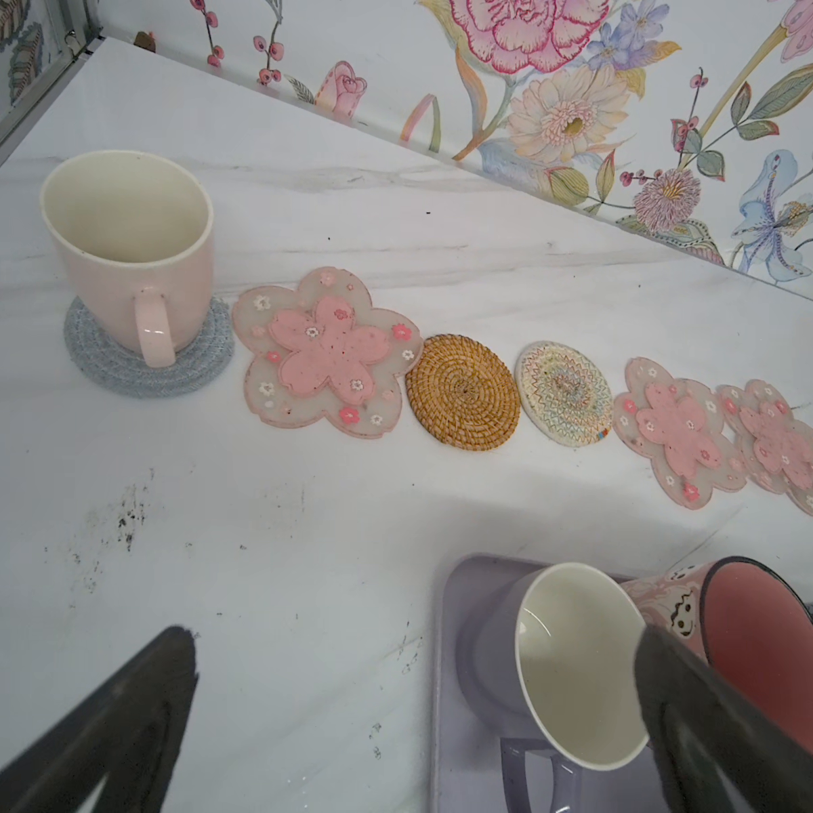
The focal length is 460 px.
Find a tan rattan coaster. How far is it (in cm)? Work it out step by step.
Position in the image: (460, 385)
Endpoints: (415, 367), (516, 423)
Size in pixels = √((516 − 415)² + (423 − 367)²) = 115 px
Physical size ≈ 9.9 cm
Depth = focal length × physical size / size in pixels = 460 × 9.9 / 115 = 39.6 cm
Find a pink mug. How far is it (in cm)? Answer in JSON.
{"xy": [795, 687], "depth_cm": 24.5}
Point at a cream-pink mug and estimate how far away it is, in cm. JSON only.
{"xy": [126, 207], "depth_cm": 27.8}
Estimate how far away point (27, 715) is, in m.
0.222
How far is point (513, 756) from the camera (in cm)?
25.8
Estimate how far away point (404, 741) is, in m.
0.267
